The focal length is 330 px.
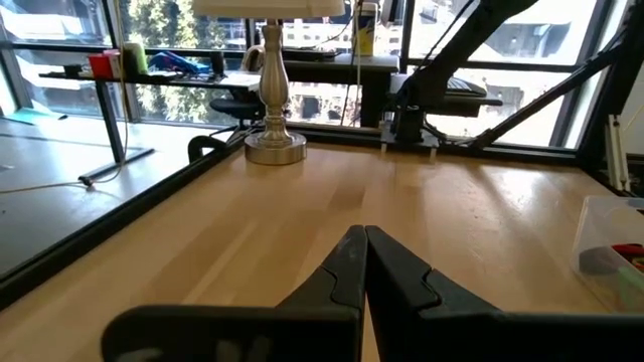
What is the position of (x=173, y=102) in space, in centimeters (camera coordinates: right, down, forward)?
(-170.3, -93.2, 364.8)

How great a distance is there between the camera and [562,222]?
0.46 metres

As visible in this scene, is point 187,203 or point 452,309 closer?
point 452,309

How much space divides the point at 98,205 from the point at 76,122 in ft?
7.79

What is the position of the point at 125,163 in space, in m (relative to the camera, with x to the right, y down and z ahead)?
(-1.839, -0.198, 2.980)

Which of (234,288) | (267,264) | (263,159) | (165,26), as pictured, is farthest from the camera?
(165,26)

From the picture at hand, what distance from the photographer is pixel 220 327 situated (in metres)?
0.04

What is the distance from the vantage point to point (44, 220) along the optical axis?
2047mm

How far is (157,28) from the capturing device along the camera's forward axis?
9.790 feet

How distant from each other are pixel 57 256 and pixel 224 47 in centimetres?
303.9

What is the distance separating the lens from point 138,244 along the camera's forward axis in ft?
1.25

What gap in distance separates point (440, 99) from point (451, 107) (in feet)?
0.32

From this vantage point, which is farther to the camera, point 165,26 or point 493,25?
point 165,26

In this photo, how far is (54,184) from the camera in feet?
8.22

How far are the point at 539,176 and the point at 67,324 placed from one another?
0.73 meters

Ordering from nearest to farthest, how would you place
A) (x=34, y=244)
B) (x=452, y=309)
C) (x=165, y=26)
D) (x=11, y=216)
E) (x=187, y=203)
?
(x=452, y=309) < (x=187, y=203) < (x=34, y=244) < (x=11, y=216) < (x=165, y=26)

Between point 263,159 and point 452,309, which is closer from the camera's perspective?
point 452,309

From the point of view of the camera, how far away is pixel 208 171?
0.59 m

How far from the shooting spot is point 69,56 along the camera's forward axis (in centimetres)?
320.6

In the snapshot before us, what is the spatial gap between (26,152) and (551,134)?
4181mm

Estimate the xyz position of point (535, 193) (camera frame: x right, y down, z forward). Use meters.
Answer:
(0.358, 0.015, 0.549)

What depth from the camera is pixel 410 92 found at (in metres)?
0.67

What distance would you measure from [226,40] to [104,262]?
3.03 meters
